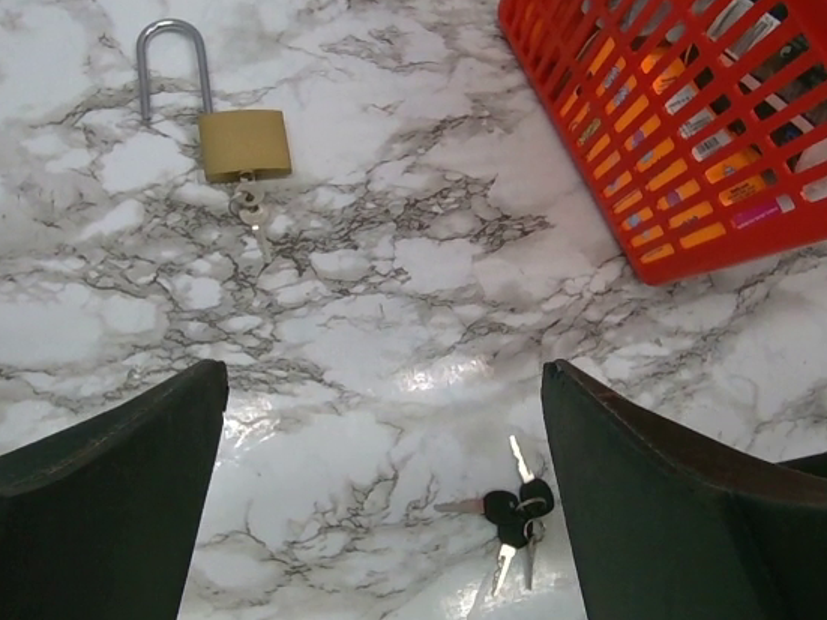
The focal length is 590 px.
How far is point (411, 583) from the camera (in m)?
0.36
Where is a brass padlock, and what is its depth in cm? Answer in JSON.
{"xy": [242, 141], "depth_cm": 39.0}
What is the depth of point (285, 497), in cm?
35.5
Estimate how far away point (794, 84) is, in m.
0.30
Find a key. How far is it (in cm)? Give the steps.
Position in the image: (499, 506)
Edge pixels: (436, 508), (517, 508)
Size in pixels = 517 − 436 = 81 px
True size ≈ 5.2 cm
Depth = focal length × true size / size in pixels = 590 × 5.2 / 81 = 37.9 cm
